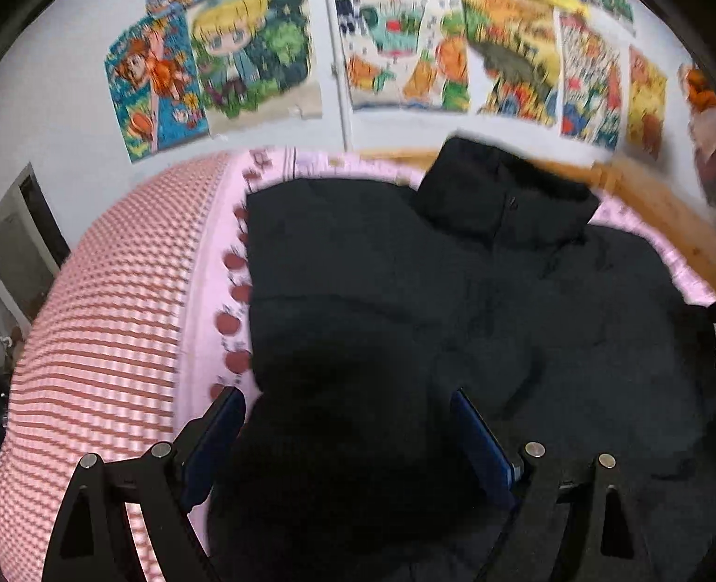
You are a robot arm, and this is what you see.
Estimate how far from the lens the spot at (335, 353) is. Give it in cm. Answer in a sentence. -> Looking through the camera, the spot at (335, 353) is about 16.2cm away.
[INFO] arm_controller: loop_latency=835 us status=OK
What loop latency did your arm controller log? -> 835 us
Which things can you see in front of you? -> A black garment, pink patterned fabric, red-and-white checked cloth, a wooden edge, colorful pictures on a wall, and gripper jaws.
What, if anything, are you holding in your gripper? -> Nothing, the jaws look open
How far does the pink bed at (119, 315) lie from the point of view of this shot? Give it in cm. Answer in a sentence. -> Along the camera's viewing axis, the pink bed at (119, 315) is 14.2cm out.
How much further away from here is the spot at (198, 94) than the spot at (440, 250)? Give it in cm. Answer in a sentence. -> The additional distance from the camera to the spot at (198, 94), beyond the spot at (440, 250), is 20.1cm.
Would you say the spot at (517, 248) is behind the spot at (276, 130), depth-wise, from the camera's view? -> No
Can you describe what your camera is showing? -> A black high-collared garment is spread out on pink and red-checked fabric, with colorful pictures on the white wall behind it and two dark gripper jaws in the foreground.
